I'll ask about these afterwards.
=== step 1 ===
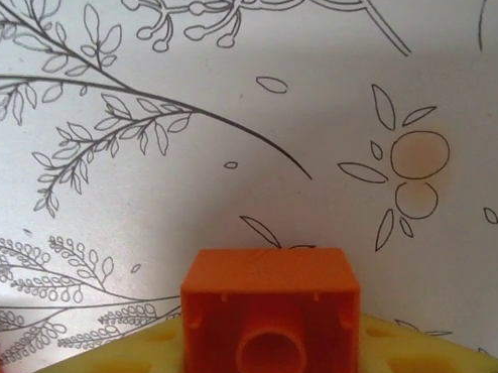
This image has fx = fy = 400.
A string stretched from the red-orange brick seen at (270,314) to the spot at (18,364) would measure 0.074m.
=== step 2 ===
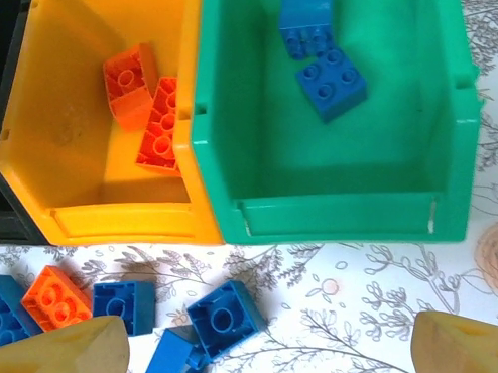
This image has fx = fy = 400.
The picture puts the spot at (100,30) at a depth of 0.292m.
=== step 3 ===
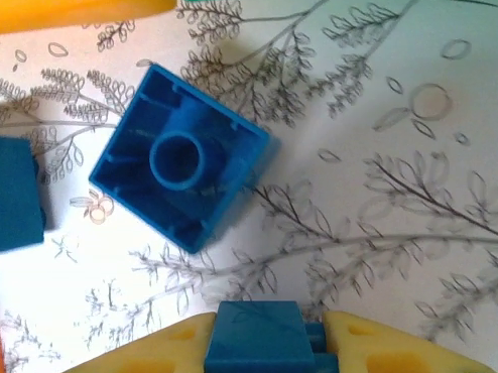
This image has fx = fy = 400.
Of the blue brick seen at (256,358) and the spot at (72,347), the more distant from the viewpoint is the spot at (72,347).
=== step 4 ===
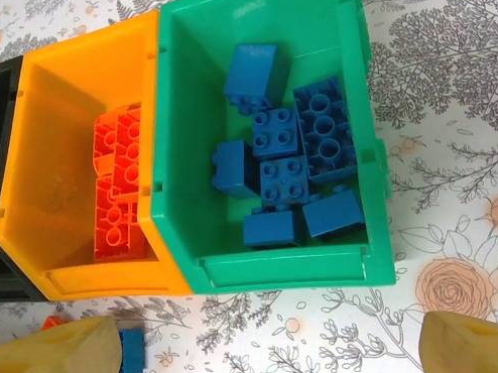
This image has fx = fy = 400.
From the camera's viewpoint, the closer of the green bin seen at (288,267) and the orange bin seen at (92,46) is the green bin.
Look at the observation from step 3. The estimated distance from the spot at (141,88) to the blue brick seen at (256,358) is 0.061m.
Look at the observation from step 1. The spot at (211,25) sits 0.082m from the camera.
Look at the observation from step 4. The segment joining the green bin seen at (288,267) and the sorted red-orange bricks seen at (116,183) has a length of 0.134m.
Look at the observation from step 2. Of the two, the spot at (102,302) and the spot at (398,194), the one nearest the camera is the spot at (398,194).
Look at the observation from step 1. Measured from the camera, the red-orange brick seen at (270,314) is 0.072m away.
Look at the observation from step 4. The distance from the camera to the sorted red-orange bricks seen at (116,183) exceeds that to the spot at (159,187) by 0.054m.
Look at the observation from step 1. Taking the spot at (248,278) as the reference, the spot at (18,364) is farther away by 0.028m.
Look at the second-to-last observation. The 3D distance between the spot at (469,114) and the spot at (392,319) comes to 0.054m.
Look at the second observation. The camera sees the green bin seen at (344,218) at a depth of 0.189m.
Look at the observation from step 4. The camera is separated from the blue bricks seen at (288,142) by 0.253m.
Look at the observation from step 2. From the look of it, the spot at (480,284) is 0.196m from the camera.
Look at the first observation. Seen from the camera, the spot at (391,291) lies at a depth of 0.091m.
